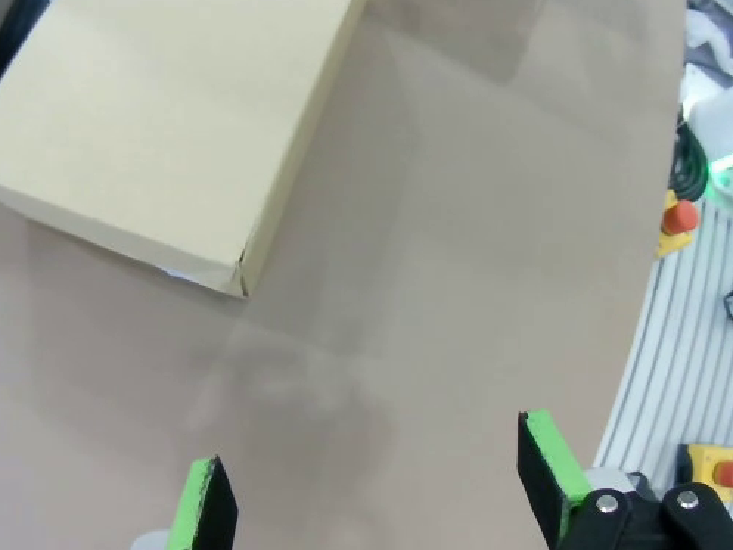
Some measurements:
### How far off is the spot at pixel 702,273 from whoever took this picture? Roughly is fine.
67 cm

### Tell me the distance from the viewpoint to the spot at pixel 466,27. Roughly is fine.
52 cm

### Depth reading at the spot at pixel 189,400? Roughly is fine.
40 cm

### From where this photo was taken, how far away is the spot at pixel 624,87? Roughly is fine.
54 cm

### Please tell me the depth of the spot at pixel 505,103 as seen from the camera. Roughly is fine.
50 cm

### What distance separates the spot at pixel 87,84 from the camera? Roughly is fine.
31 cm

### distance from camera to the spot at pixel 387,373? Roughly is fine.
43 cm

